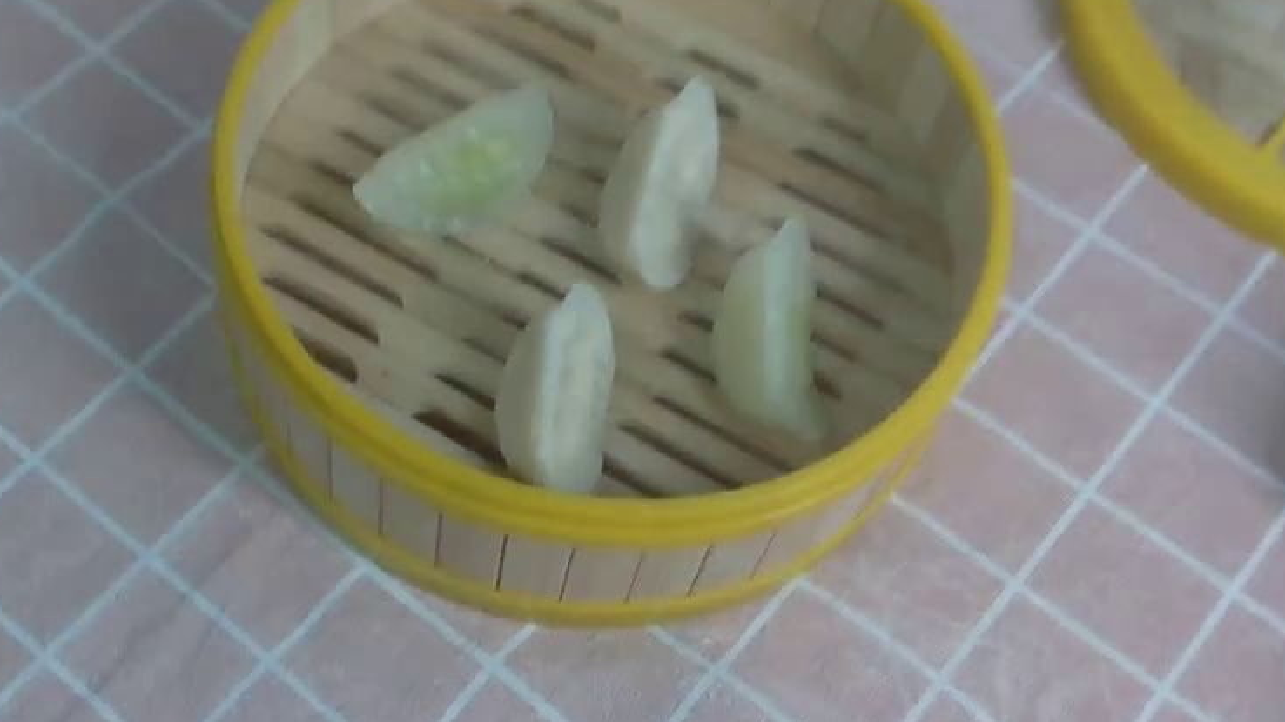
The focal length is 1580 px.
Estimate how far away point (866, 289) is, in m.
0.46
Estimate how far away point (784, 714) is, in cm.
43.9
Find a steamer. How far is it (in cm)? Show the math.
Location: (601, 538)
Edge pixels: (216, 245), (1009, 245)
Apparent span = 1009 − 216 = 793 px
Physical span ≈ 21.3 cm
Depth = focal length × physical span ÷ apparent span = 1580 × 21.3 ÷ 793 = 42.4 cm
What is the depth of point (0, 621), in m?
0.45
